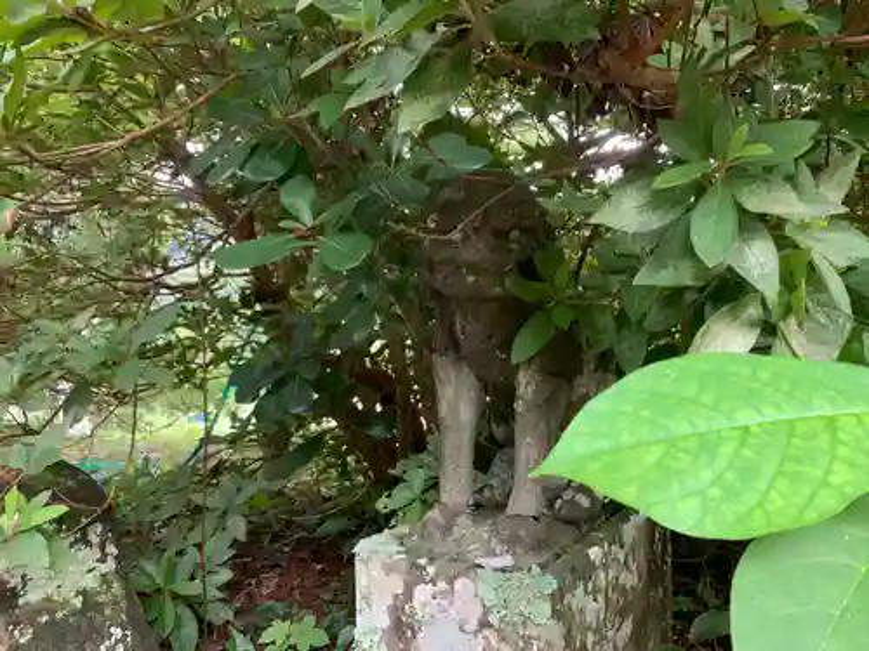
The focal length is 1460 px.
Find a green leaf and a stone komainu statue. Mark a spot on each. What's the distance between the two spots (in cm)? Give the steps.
Green leaf: pixel (779, 198), depth ~ 163.5 cm
Stone komainu statue: pixel (489, 328), depth ~ 241.8 cm
Offset across the image ~ 33.1 cm
Depth offset = 241.8 - 163.5 = 78.3 cm
Straight-line distance = sqrt(offset across the image**2 + depth offset**2) = sqrt(33.1**2 + 78.3**2) = 85.0 cm
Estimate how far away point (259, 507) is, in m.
3.534
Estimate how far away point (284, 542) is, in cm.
347.8
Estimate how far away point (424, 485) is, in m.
2.653
